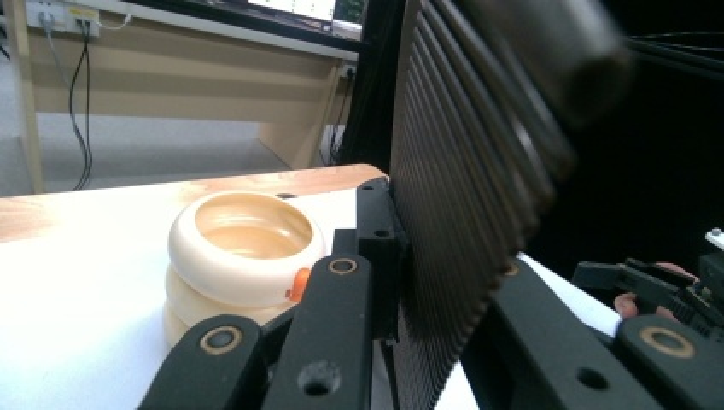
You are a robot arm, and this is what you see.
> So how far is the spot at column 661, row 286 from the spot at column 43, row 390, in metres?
about 0.467m
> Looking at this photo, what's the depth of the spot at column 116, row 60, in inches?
about 48.8in
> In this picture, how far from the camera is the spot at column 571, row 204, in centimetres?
about 109.4cm
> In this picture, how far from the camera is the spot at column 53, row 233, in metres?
about 0.326m
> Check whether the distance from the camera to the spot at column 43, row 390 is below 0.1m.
no
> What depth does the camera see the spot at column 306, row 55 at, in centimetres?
about 166.6cm
